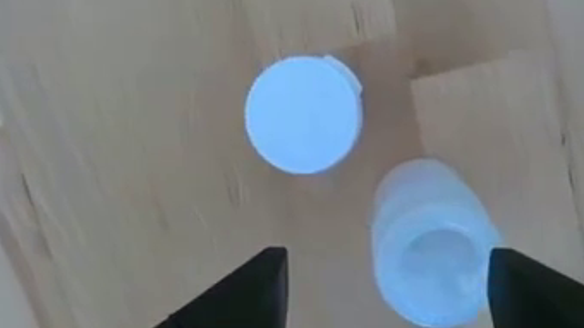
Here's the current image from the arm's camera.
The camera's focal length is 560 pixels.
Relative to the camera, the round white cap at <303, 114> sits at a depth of 12.4cm.
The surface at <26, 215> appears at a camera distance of 21.0cm.
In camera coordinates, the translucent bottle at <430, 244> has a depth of 12.7cm.
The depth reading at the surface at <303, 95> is 12.4cm.
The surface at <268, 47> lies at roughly 18.6cm from the camera.
